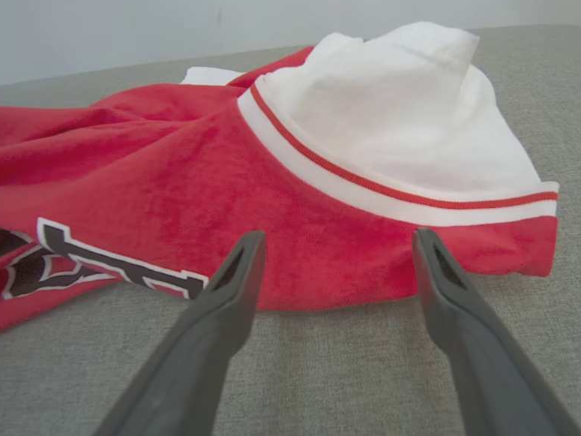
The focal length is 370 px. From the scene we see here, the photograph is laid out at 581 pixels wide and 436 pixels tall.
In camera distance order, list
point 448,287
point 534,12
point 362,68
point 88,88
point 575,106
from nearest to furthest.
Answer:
point 448,287 → point 362,68 → point 575,106 → point 88,88 → point 534,12

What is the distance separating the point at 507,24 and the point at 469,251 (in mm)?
552

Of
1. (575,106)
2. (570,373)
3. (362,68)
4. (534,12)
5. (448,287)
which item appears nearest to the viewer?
(448,287)

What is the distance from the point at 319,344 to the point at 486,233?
0.267ft

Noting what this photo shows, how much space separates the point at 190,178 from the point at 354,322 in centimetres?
9.7

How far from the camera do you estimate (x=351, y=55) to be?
16.3 cm

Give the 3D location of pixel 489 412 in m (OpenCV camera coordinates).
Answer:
(0.034, 0.033, 0.057)

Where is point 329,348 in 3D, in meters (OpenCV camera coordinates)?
(0.016, 0.054, 0.150)

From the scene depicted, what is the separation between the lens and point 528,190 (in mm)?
133

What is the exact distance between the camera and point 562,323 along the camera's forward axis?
0.438 ft

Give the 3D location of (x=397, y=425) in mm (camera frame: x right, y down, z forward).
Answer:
(39, 76, 127)

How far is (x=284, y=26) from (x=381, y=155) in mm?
470

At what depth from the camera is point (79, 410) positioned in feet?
0.514

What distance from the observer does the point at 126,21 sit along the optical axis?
1.885ft

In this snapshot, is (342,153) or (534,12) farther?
(534,12)

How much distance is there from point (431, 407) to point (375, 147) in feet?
0.362

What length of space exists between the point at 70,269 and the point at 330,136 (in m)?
0.142

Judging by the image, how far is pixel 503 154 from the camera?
15.1cm

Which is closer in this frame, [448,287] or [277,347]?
[448,287]

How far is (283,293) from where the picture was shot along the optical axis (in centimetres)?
15.3

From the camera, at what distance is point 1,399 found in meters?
0.166

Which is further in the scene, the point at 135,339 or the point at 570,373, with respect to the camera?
the point at 135,339

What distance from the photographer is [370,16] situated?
53.1cm
